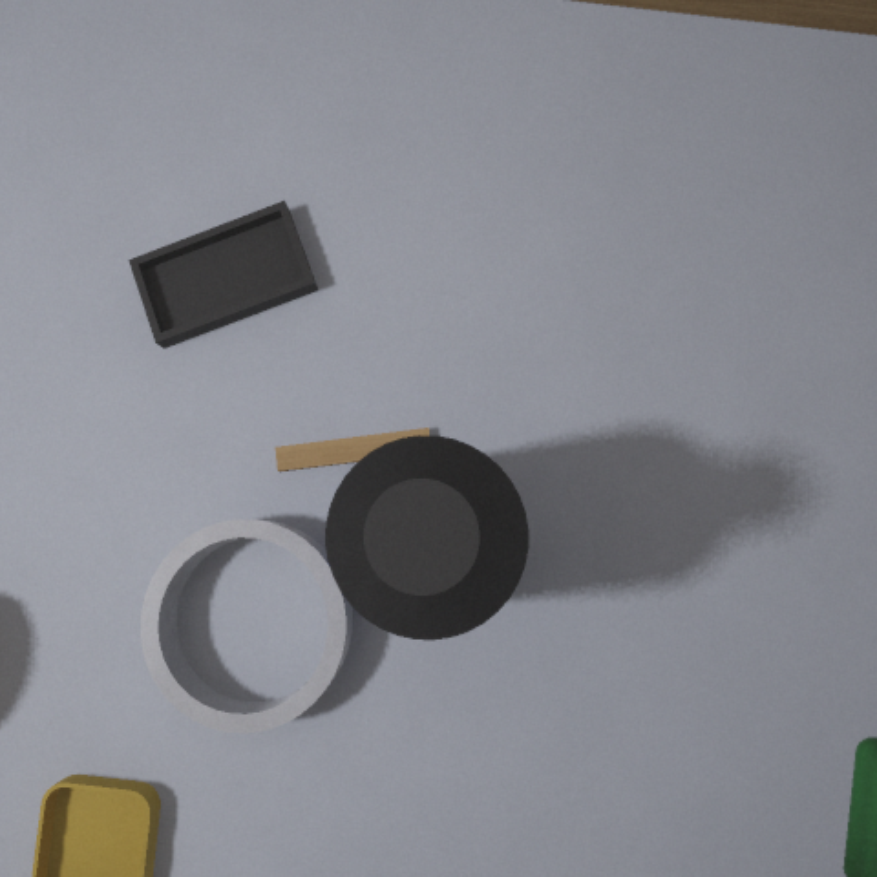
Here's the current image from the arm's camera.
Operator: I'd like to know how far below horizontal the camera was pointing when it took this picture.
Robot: Around 83°.
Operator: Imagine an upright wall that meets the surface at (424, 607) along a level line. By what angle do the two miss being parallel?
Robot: Around 31°.
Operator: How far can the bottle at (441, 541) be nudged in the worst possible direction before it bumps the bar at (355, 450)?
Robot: Around 0.2 inches.
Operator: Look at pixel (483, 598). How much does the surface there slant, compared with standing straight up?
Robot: Around 31°.
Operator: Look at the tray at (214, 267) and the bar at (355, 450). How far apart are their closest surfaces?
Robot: Around 2.6 inches.
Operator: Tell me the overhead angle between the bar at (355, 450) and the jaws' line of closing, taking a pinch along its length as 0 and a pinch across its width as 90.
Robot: Around 7°.
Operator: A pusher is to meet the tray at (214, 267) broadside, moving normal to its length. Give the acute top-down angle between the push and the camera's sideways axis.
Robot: Around 73°.
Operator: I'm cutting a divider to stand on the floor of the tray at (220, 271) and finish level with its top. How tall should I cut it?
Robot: Around 0.3 inches.
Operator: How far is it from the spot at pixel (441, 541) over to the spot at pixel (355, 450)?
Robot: Around 6.6 inches.
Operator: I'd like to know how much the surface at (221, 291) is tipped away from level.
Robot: Around 0°.
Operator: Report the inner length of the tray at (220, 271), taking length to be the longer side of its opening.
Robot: Around 2.9 inches.
